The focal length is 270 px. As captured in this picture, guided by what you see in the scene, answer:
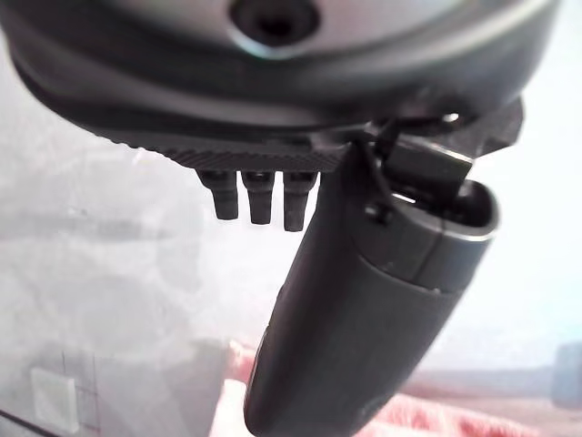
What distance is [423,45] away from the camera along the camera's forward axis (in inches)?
1.53

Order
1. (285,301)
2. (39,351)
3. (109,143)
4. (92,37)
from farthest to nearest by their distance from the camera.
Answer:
1. (39,351)
2. (109,143)
3. (285,301)
4. (92,37)

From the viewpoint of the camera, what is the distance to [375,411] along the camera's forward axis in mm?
68

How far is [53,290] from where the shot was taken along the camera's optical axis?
385 millimetres

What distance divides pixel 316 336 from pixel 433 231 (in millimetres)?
34

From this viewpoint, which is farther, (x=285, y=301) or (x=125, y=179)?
(x=125, y=179)

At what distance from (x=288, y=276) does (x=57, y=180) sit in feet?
1.352

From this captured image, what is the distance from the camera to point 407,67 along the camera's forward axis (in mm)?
41

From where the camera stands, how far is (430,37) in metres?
0.038

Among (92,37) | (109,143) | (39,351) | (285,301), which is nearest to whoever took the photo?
(92,37)

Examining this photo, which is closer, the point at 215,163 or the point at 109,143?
the point at 215,163

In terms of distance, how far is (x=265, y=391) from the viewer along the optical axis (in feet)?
0.266

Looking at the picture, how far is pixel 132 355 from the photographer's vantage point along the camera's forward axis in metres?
0.358

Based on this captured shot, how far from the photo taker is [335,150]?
0.061 metres

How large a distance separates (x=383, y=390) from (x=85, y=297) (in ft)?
1.409

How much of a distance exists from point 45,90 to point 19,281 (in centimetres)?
51.5

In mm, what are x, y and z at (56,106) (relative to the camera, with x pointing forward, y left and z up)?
(56, 49, 25)

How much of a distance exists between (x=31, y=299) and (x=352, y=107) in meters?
0.549

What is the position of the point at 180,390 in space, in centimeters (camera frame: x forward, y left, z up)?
(34.2, 14.0, -20.3)

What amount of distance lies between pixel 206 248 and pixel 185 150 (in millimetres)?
244

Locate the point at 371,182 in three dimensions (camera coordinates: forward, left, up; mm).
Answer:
(49, -14, 8)

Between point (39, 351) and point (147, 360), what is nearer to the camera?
point (147, 360)

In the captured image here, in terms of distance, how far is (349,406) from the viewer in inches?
2.58
